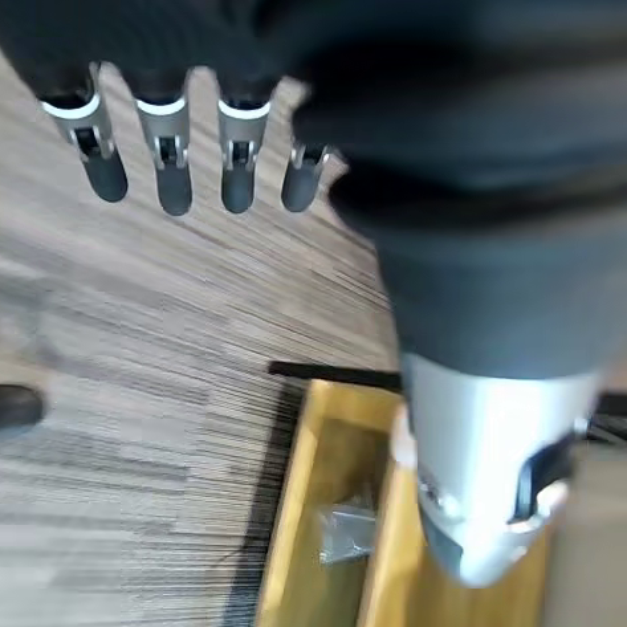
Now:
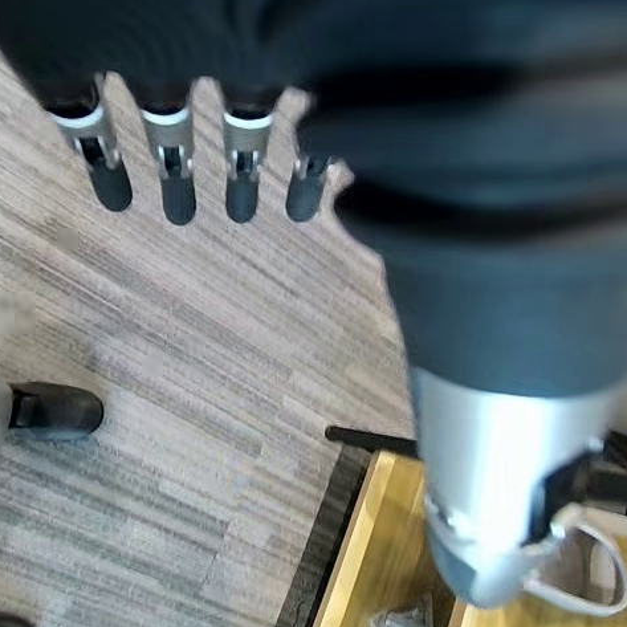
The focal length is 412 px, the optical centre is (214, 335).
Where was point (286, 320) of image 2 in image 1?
[215, 269]
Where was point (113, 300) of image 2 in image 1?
[34, 287]
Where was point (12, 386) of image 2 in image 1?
out of view
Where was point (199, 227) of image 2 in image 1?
hidden
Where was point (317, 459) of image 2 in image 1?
[263, 393]
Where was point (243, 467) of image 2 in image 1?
[195, 416]
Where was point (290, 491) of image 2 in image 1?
[242, 425]
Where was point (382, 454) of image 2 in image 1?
[318, 380]
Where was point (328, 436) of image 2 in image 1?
[270, 372]
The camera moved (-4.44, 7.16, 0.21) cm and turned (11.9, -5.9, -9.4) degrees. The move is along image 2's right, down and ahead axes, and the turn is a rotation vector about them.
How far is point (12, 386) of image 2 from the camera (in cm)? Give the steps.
In image 1: out of view, so can't triangulate
Depth by eye ≈ 52.9 cm
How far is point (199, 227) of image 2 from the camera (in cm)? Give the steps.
In image 1: hidden, so can't triangulate
Depth by eye ≈ 69.5 cm
